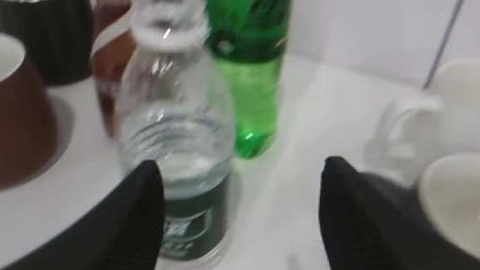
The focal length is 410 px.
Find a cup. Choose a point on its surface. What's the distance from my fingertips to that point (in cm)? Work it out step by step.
Where the fingertips would meet: pixel (244, 191), depth ≈ 12.1 cm
Cup: pixel (19, 128), depth ≈ 26.9 cm
Forward = object depth - fingertip depth = 26.9 - 12.1 = 14.8 cm
Right of the fingertips ≈ -14.9 cm
Down from the fingertips ≈ -1.0 cm
Straight-line distance = sqrt(forward^2 + right^2 + down^2) = sqrt(14.8^2 + (-14.9)^2 + (-1.0)^2) = 21.0 cm
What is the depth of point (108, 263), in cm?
7.4
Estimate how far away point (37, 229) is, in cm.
25.3
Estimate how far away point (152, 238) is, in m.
0.106
